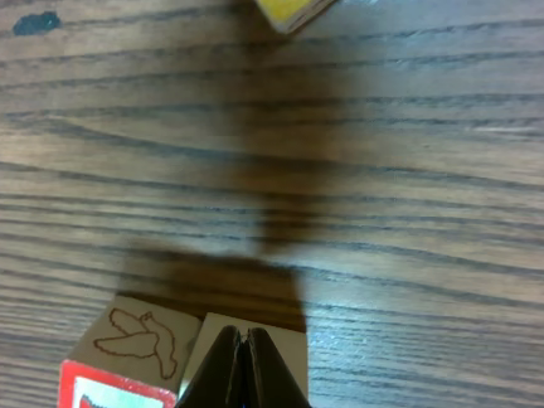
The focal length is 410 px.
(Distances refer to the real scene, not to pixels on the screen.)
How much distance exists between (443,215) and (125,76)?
0.090 metres

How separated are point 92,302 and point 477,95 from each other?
0.122 meters

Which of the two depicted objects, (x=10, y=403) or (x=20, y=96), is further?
(x=10, y=403)

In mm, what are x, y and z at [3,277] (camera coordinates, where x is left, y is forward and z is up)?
(87, 125, -24)

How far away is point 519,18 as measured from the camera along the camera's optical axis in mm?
93

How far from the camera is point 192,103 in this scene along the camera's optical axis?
0.340ft

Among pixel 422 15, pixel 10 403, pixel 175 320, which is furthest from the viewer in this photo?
pixel 10 403

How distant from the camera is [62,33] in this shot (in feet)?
0.328

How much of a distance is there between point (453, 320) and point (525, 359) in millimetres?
24

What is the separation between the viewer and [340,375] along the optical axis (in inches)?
4.97

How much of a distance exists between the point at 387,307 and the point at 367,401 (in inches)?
1.32

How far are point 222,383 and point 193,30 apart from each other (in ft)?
0.260

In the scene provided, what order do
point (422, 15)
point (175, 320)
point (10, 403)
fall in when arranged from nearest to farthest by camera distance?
point (422, 15)
point (175, 320)
point (10, 403)

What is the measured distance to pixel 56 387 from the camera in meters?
0.138

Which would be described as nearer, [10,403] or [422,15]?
[422,15]

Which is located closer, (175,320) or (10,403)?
(175,320)

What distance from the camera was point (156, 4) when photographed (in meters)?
0.097

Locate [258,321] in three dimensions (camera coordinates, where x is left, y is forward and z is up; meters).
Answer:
(0.004, 0.122, -0.035)

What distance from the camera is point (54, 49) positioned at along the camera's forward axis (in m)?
0.101

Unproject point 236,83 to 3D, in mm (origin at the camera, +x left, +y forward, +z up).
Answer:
(9, 101, 30)

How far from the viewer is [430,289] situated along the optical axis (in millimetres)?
115

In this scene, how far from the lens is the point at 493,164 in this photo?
103 millimetres

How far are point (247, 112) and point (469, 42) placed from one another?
0.175 feet
